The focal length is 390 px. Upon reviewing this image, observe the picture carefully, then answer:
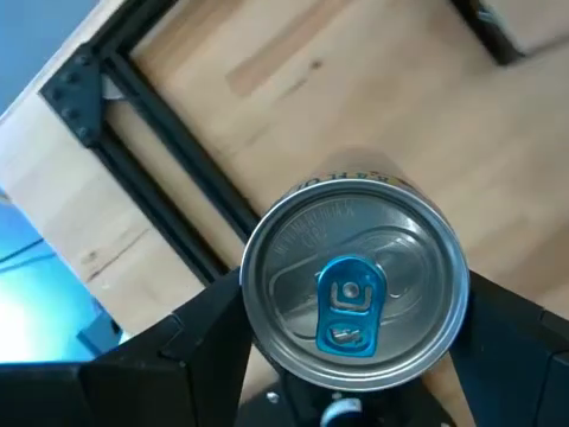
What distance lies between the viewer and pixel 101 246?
372 mm

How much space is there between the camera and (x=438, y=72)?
28.1 centimetres

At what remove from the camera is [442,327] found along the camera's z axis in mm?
78

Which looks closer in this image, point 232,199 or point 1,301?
point 232,199

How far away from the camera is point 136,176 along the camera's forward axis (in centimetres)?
33.6

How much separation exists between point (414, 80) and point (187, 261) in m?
0.24

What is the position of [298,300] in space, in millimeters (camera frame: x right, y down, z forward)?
(3, 19, 85)

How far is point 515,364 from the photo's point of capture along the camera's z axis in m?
0.07

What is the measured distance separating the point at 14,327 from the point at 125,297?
1.43 m

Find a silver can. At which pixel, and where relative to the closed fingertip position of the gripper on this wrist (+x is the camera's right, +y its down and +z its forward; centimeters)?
[352, 291], offset (-0.3, -0.3, -2.7)

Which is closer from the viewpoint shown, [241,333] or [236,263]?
[241,333]

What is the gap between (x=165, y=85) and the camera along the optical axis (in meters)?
0.33

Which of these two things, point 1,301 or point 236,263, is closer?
point 236,263

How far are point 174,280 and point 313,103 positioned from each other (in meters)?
0.20

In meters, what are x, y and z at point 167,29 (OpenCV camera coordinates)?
(-0.095, -0.151, 0.321)

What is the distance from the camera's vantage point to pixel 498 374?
70 millimetres

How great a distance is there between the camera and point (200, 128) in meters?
0.33

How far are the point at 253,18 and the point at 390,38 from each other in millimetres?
109
